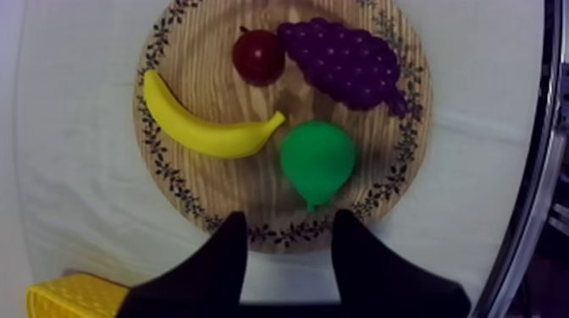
**Question:** Estimate depth: point (506, 229). In cm, please.
**Answer:** 32.5 cm

**Question:** Checking: how far is the small red fruit @ (257, 54) from my camera right now in cm?
**Answer:** 29.5 cm

**Question:** What's the distance from my viewpoint to the basket @ (71, 298) in cm?
**Answer:** 33.9 cm

**Question:** What's the distance to the pear @ (317, 161) from the camera position in cm?
**Answer:** 29.5 cm

**Question:** how far between the small red fruit @ (257, 54) and the basket @ (71, 298)
In cm, please.
**Answer:** 38.4 cm

**Question:** How far is the banana @ (204, 130) from where the picture was taken in cm?
**Answer:** 32.2 cm

